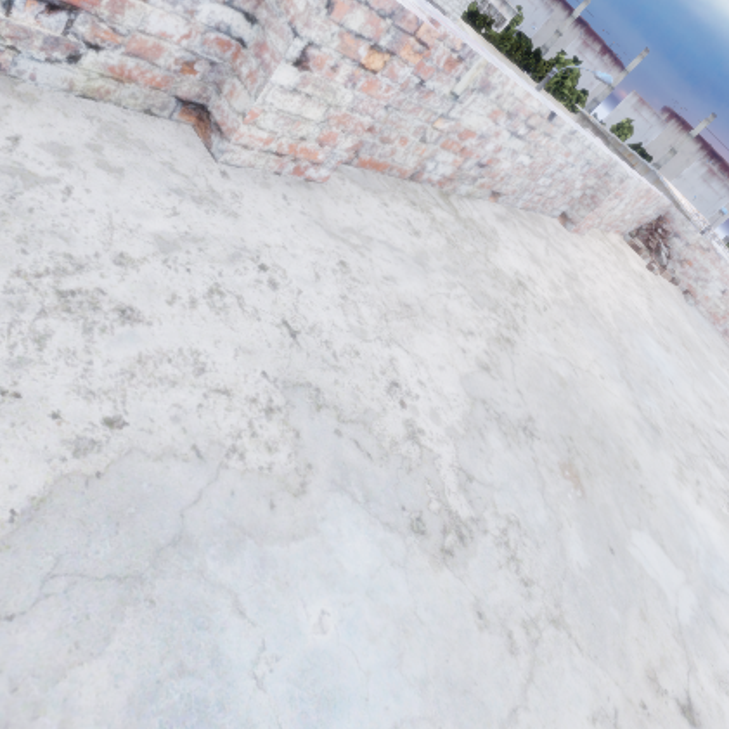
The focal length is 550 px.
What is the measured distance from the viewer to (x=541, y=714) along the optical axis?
1410 mm

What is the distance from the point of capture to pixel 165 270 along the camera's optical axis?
1.55 m

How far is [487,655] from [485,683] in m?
0.07

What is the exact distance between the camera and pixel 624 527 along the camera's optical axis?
2.31 m

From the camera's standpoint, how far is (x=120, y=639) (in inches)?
38.1

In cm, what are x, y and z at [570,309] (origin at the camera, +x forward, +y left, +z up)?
(385, -149, 40)

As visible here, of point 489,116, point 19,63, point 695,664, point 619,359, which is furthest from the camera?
point 619,359

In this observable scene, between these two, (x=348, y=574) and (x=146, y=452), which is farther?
(x=348, y=574)

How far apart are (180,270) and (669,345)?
5183 millimetres

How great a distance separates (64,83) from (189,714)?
1723 millimetres

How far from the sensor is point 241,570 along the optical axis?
1.16 m

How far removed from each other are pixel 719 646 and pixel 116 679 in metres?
2.31

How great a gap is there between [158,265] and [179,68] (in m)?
0.80

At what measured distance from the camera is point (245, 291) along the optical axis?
5.58 ft

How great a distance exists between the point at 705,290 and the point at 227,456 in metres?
9.59

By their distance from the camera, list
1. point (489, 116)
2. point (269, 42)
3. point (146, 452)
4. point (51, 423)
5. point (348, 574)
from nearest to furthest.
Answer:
1. point (51, 423)
2. point (146, 452)
3. point (348, 574)
4. point (269, 42)
5. point (489, 116)

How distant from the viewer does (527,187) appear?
446cm

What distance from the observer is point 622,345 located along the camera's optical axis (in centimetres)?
415

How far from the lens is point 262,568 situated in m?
1.19

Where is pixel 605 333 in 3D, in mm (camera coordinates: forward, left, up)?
(4043, -1836, 243)

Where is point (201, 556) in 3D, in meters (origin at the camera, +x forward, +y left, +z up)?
(1.13, 0.31, -0.37)

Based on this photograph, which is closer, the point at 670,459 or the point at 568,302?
the point at 670,459

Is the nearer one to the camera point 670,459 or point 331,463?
point 331,463
